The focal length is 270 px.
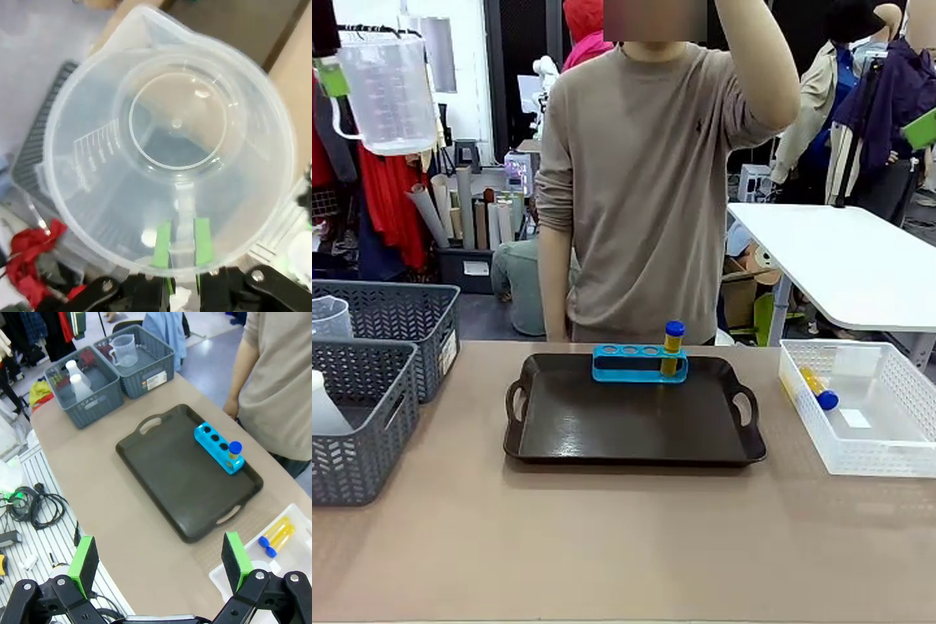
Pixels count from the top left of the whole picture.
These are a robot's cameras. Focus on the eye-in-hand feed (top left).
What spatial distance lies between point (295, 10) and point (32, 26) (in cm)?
160.1

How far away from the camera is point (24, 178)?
0.591 meters

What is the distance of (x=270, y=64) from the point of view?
559mm

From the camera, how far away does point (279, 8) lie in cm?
55.0

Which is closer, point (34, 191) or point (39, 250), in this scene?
point (34, 191)

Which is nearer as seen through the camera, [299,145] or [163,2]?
[163,2]

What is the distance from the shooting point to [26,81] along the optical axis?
1615mm

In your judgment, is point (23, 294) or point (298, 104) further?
point (23, 294)

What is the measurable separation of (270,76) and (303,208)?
43.2 cm

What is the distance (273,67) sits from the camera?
1.915 ft

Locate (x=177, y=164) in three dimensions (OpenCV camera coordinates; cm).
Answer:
(1.6, 0.7, 21.3)

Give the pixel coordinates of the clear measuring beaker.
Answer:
(173,134)

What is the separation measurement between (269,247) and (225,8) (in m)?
0.712

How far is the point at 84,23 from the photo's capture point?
4.964 feet

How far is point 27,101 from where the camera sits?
5.378ft

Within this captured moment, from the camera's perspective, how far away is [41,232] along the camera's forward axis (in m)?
1.659

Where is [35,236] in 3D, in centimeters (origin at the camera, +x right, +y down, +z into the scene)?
(-79.2, 52.3, 163.0)

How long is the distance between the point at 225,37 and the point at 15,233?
6.242ft
